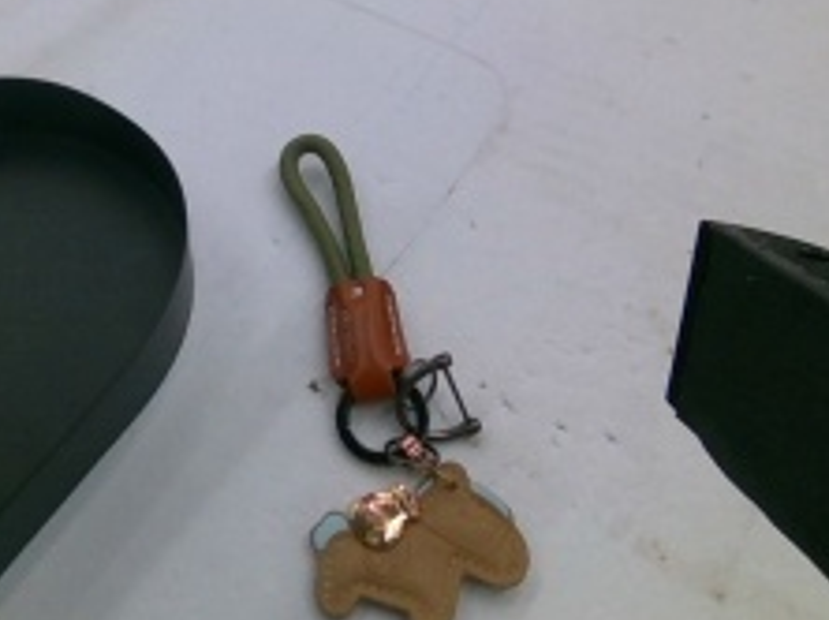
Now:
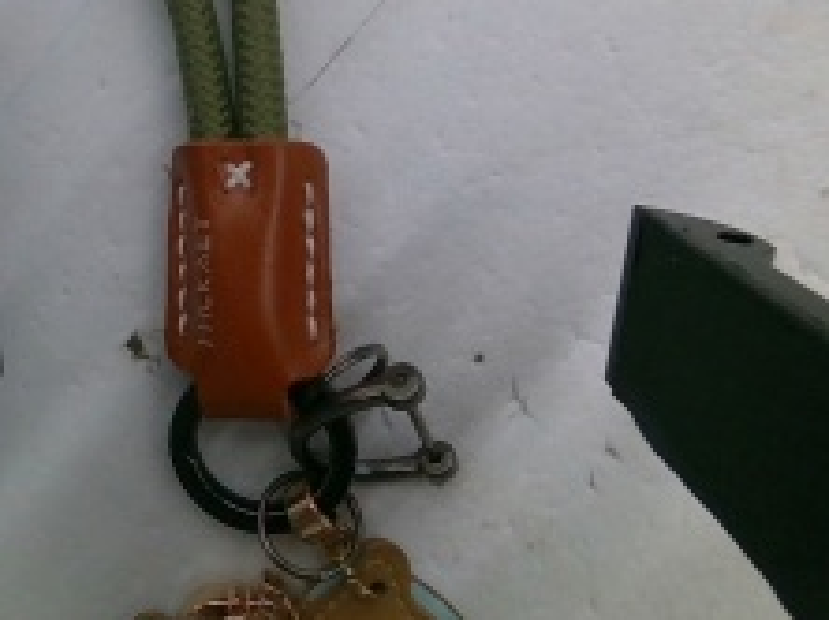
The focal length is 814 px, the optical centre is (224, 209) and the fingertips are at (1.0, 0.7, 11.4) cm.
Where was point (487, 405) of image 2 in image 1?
[491, 407]
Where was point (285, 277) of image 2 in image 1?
[382, 329]
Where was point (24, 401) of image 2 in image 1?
[259, 414]
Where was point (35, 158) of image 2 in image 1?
[261, 309]
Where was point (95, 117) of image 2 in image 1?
[287, 292]
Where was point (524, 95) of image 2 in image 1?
[479, 275]
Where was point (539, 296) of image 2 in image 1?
[506, 357]
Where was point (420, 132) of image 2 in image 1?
[434, 291]
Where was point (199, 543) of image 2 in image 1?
[353, 478]
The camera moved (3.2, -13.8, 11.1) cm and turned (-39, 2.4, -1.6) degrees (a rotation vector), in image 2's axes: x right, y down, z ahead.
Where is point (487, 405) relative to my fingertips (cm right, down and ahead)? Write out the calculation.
Match in image 1: (491, 407)
Lens distortion: small
Without the rotation = (491, 407) rotated by (39, -2.4, 1.6) degrees = (472, -167)
Parallax in y = -167 - 405 = -572 px
Pixels from centre = -167 - 209 = -376 px
Depth = (focal length × move down - pixels from centre × move ahead) / parallax = (814 × (-13.8) - (-376) × 11.1) / (-572) = (-11233.2 - (-4173.6)) / (-572) = -7059.6 / (-572) = 12.3 cm
Right of the camera = (x - centre x) × depth / focal length = (487 - 224) × 12.3 / 814 = 4.0 cm
Down from the camera = (y - centre y) × depth / focal length = (405 - 209) × 12.3 / 814 = 3.0 cm
From the fingertips = (right, down, depth) - fingertips = (4.0, 3.0, 12.3) - (1.0, 0.7, 11.4) = (3.0, 2.3, 0.9) cm
Between the fingers? no
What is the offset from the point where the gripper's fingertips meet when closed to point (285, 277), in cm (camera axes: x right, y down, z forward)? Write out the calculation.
Match in image 1: (382, 329)
Lens distortion: small
Without the rotation = (382, 329) rotated by (39, -2.4, 1.6) degrees = (371, -266)
Parallax in y = -266 - 277 = -543 px
Pixels from centre = -266 - 209 = -475 px
Depth = (focal length × move down - pixels from centre × move ahead) / parallax = (814 × (-13.8) - (-475) × 11.1) / (-543) = (-11233.2 - (-5272.5)) / (-543) = -5960.7 / (-543) = 11.0 cm
Right of the camera = (x - centre x) × depth / focal length = (285 - 224) × 11.0 / 814 = 0.8 cm
Down from the camera = (y - centre y) × depth / focal length = (277 - 209) × 11.0 / 814 = 0.9 cm
From the fingertips = (right, down, depth) - fingertips = (0.8, 0.9, 11.0) - (1.0, 0.7, 11.4) = (-0.2, 0.2, -0.4) cm
Between the fingers? yes
